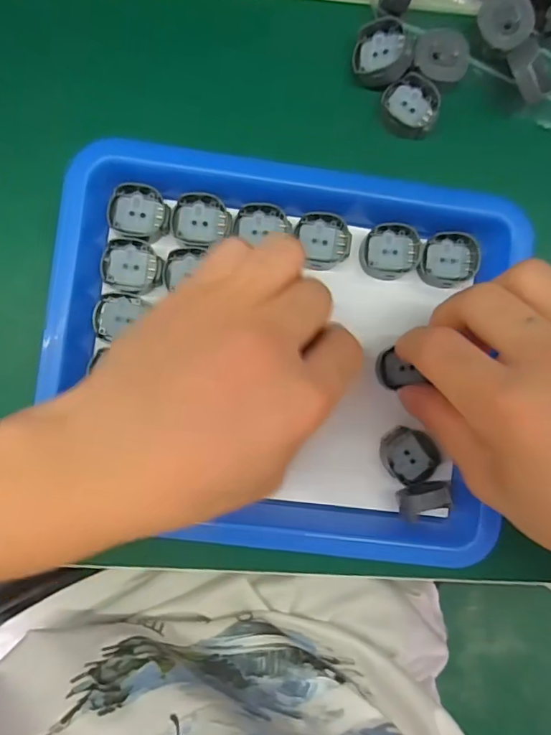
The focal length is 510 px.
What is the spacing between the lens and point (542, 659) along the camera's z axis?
102.3 cm

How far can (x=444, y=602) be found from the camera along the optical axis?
1018 mm

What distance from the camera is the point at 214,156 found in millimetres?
253

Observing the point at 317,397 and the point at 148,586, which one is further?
the point at 148,586

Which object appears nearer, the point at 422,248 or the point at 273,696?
the point at 422,248

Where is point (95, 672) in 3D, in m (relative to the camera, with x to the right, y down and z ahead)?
(-0.094, 0.160, 0.265)

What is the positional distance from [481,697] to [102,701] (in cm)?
100.9

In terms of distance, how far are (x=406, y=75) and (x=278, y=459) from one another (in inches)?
8.02

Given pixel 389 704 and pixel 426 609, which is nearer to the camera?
pixel 389 704

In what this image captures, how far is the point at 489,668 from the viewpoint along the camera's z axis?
990mm

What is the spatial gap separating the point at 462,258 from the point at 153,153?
158 mm

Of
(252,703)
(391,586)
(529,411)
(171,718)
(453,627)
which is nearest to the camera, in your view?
(529,411)

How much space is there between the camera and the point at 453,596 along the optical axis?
1.00 meters

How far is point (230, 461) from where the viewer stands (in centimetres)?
16.8

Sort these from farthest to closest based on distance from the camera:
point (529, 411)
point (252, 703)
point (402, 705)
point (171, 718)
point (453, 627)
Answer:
point (453, 627) > point (402, 705) > point (252, 703) > point (171, 718) > point (529, 411)

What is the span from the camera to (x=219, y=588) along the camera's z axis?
32.1cm

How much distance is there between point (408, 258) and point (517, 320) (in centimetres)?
8.2

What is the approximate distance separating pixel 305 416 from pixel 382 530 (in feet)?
0.37

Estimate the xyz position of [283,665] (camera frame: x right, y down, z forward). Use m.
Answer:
(0.005, 0.169, 0.287)

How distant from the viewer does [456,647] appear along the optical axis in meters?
1.02

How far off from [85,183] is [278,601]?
26.7 cm

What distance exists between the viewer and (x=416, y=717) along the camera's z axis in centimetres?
29.8

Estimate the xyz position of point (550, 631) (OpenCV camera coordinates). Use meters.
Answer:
(0.547, 0.525, 1.006)
